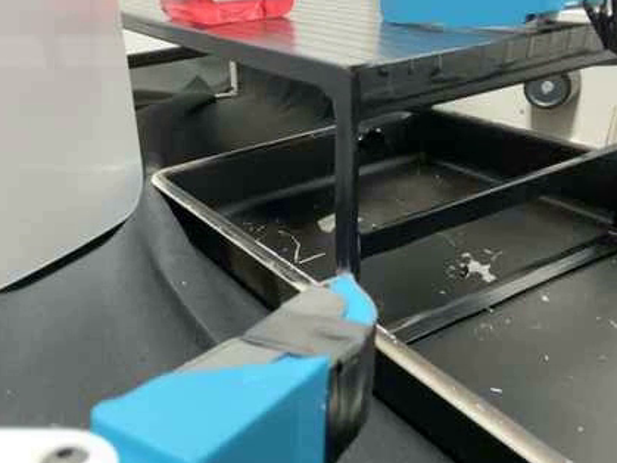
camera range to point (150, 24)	17.7 inches
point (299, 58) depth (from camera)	12.0 inches
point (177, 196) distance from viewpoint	17.6 inches
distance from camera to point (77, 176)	17.0 inches
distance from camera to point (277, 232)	19.3 inches
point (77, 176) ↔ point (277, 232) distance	5.9 inches
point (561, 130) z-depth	23.9 inches
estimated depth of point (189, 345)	13.6 inches
